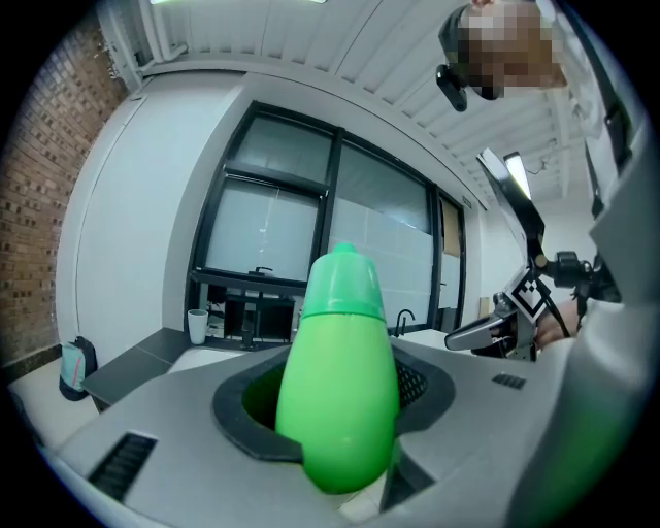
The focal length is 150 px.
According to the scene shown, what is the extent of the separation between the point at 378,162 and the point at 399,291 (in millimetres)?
1540

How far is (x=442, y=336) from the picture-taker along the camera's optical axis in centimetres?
149.9

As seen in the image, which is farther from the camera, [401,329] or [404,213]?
[404,213]

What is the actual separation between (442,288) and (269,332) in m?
2.233

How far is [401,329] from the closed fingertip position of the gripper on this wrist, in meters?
1.694

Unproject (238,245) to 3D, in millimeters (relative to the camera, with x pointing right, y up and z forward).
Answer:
(-683, 111, 1044)

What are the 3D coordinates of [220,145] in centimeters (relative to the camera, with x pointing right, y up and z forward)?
(-81.3, 84.1, 83.6)

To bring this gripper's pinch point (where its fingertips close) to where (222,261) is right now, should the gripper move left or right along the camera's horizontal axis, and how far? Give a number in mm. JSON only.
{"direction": "left", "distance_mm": 799}

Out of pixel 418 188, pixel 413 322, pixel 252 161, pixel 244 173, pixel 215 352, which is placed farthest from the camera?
pixel 418 188

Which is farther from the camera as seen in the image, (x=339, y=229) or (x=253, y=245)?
(x=339, y=229)

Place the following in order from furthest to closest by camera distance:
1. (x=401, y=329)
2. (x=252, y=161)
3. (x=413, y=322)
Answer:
(x=413, y=322), (x=401, y=329), (x=252, y=161)

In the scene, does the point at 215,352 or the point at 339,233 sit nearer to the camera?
the point at 215,352

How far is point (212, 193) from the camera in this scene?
3.013ft

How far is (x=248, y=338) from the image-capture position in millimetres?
539

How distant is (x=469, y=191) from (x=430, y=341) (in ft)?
7.726

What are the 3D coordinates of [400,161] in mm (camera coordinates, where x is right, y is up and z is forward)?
(870, 1264, 1685)

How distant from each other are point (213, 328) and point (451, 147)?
10.619 ft

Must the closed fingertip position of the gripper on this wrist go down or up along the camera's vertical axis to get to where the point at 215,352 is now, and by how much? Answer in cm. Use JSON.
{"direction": "down", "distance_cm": 28.3}

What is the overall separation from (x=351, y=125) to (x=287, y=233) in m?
1.333

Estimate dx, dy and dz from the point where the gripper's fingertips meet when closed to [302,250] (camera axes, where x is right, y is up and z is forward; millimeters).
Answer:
(-241, 141, 1116)

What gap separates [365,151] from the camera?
62.17 inches

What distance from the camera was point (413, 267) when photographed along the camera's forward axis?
172.2 centimetres

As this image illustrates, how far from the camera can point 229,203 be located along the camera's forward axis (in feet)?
3.345

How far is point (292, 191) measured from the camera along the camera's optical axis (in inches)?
46.87

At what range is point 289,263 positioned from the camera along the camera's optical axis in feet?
3.876

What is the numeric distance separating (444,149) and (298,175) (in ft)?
6.380

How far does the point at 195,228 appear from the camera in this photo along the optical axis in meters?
0.843
